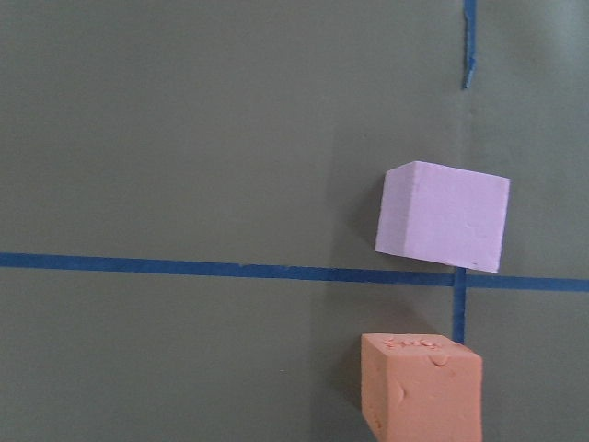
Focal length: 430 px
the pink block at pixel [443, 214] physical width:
58 mm.
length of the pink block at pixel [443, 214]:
82 mm.
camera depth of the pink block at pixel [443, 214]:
263 mm.
